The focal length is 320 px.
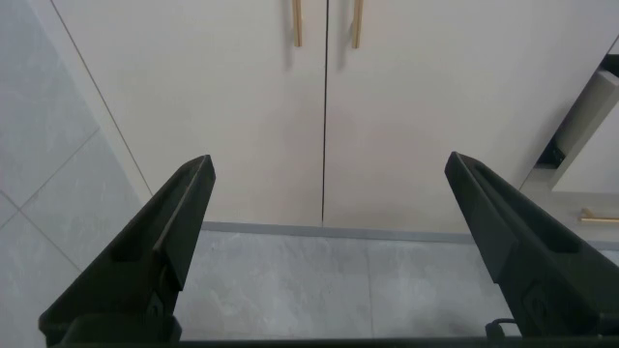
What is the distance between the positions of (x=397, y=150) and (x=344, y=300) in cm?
37.8

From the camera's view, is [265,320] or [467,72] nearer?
[467,72]

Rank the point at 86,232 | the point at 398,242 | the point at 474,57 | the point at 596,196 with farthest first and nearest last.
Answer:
the point at 398,242 → the point at 596,196 → the point at 86,232 → the point at 474,57

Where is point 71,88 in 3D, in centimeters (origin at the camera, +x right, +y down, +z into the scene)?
(-39.4, -14.5, 51.7)

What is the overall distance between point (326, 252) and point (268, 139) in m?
0.383

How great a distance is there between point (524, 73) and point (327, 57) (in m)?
0.302

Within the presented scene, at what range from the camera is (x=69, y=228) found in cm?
53.0

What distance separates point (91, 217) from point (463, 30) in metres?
0.693

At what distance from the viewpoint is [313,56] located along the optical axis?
0.475m

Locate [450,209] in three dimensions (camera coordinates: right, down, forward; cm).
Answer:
(31.2, 7.3, 70.0)

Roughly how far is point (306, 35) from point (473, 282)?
27.40 inches

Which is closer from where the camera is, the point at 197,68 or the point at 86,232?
the point at 197,68

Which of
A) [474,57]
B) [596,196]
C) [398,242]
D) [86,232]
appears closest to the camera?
[474,57]

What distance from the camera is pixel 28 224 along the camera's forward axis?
459 millimetres

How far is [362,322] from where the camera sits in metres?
0.698

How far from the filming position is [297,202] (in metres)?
0.708

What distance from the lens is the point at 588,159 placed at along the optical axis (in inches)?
19.40

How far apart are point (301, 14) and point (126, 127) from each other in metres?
0.384

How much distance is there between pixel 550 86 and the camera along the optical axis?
0.492m

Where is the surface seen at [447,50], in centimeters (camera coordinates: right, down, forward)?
(20.1, -18.3, 46.0)

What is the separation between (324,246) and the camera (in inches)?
33.46

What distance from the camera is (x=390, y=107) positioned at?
0.531 meters

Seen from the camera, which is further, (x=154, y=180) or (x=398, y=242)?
(x=398, y=242)
